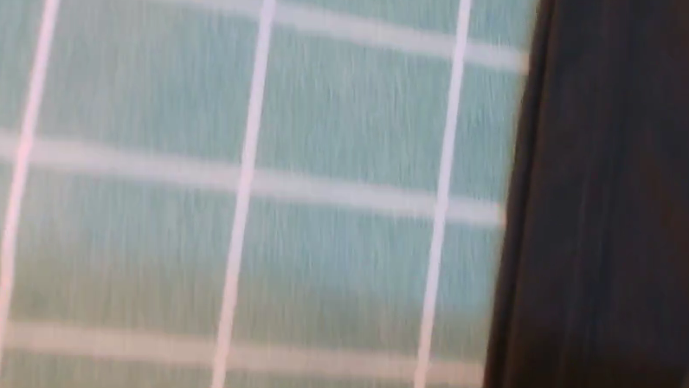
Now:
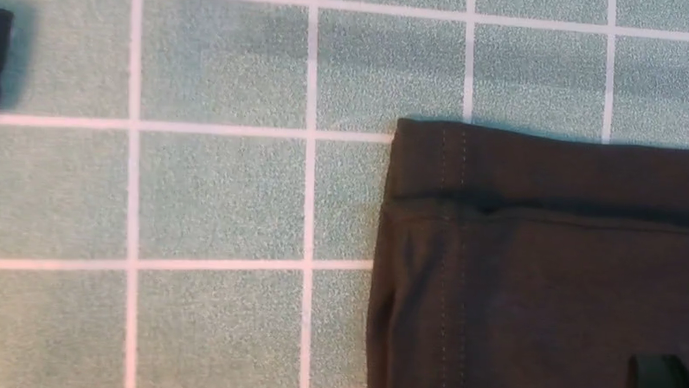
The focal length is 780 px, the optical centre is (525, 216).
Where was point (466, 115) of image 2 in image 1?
out of view
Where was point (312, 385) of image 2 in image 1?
[451, 195]
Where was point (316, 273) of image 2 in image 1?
[466, 63]
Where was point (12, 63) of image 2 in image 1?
out of view
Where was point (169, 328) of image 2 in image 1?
[296, 103]
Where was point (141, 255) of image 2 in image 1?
[273, 12]
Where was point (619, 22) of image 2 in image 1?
out of view
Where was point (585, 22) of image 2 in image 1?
out of view
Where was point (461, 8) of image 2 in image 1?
out of view
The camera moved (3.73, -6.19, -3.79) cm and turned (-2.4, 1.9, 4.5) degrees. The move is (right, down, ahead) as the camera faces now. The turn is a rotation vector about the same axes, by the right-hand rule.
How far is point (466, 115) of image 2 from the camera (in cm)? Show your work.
Match in image 1: out of view, so can't triangulate
Depth: about 24.3 cm
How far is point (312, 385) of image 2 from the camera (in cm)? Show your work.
Match in image 1: (451, 195)
Lens distortion: small
With the camera's turn undone = (451, 195) rotated by (2.4, -1.9, -4.5) degrees = (422, 169)
Disparity in y = 169 - 385 = -216 px
Pixels from centre = 169 - 216 = -47 px
Depth = (focal length * move down - pixels from centre * move ahead) / disparity = (780 * (-6.19) - (-47) * (-3.79)) / (-216) = (-4828.2 - 178.13) / (-216) = -5006.33 / (-216) = 23.2 cm
